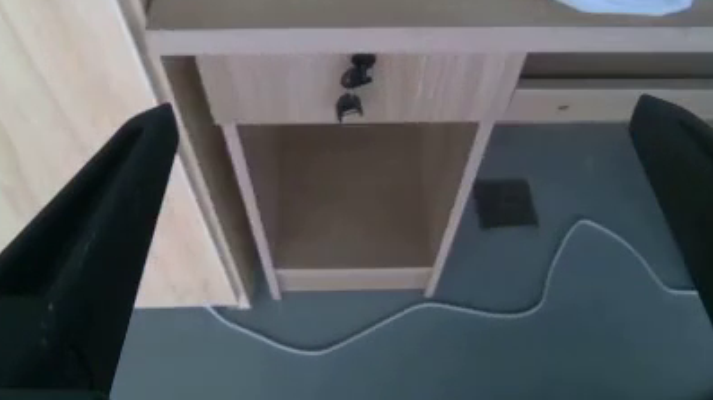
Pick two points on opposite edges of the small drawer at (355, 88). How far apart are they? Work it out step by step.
Physical size ≈ 28.7 cm
Endpoints: (205, 88), (512, 88)
Size in the image = 512 - 205 = 307 px
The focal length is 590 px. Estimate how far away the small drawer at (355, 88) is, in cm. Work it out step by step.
Depth = focal length × physical size / size in the image = 590 × 28.7 / 307 = 55.2 cm
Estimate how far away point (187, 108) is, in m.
0.588
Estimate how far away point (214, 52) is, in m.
0.484
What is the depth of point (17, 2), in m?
0.444
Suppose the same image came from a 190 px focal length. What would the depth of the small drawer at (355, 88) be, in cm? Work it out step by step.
Depth = focal length × physical size / size in the image = 190 × 28.7 / 307 = 17.8 cm
